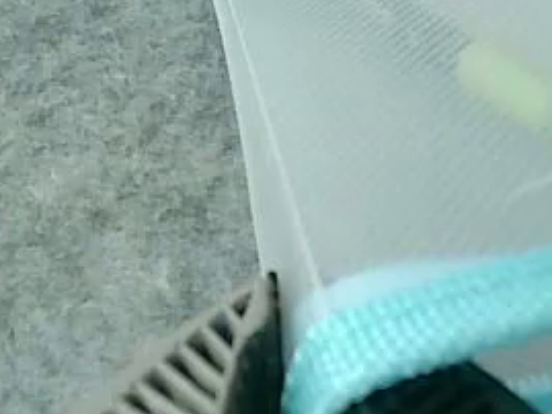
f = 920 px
Is it the case that the surface at (193,130) lies farther from the camera than the surface at (427,357)? Answer: Yes
Depth reading at the surface at (15,244) (cm)? Answer: 22.1
I'd like the distance from the camera to the surface at (177,11). Give it in cm. Answer: 25.2
The surface at (366,60) from the surface at (165,240), distance (cm)? Answer: 6.2
Measure the surface at (427,357) to the surface at (177,11), straight line. Give it in cm. Answer: 17.0
